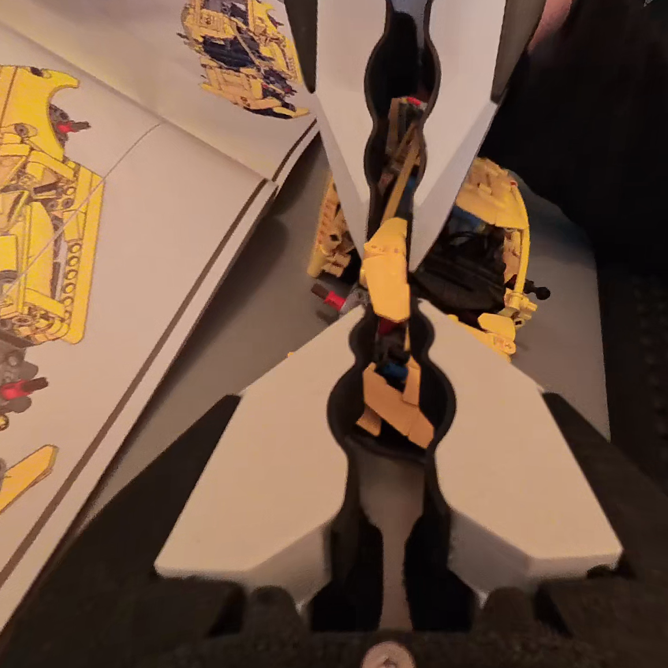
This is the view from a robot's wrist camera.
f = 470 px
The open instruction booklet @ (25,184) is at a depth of 18.1 cm.
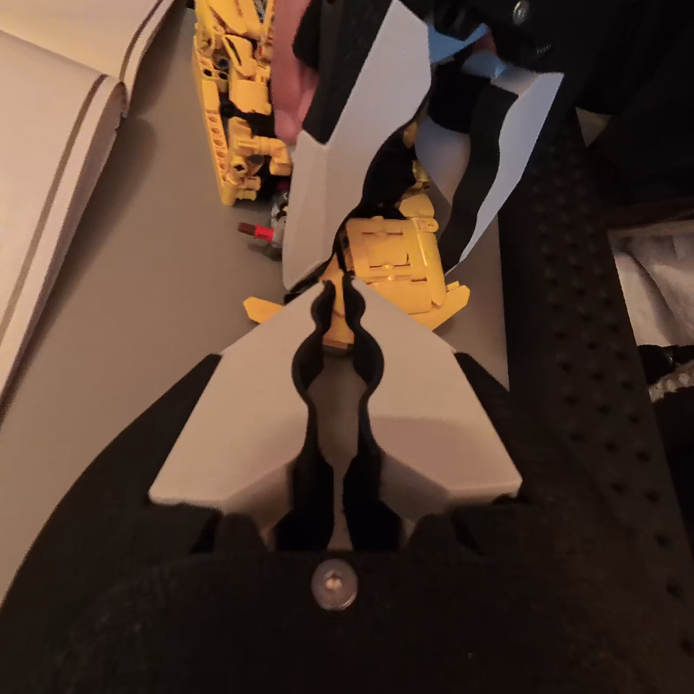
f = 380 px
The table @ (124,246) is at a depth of 16.1 cm.
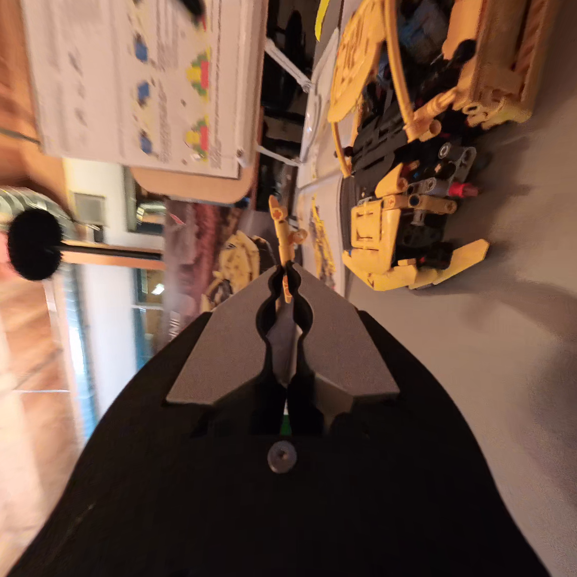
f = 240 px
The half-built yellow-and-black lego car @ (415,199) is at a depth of 13.7 cm.
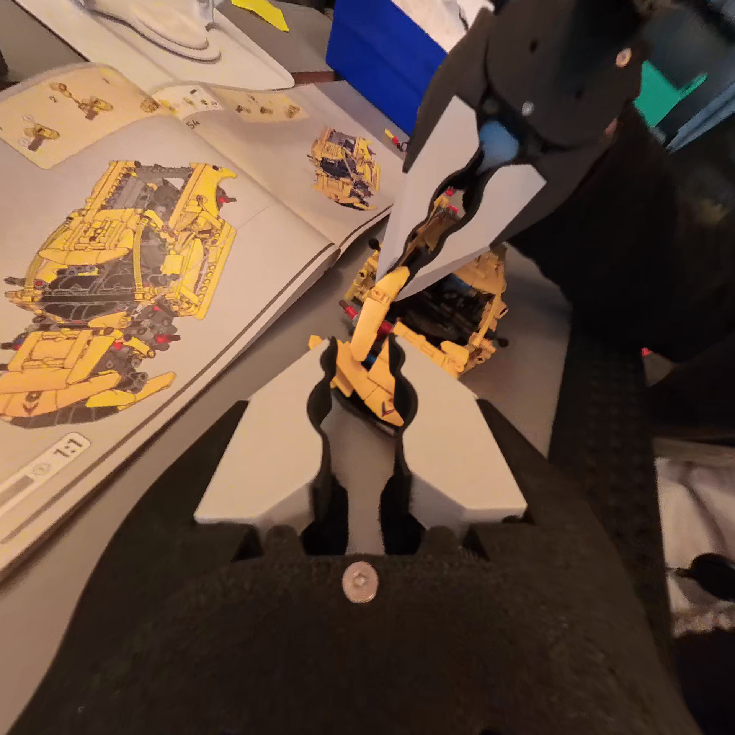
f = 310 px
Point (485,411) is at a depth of 9.0 cm.
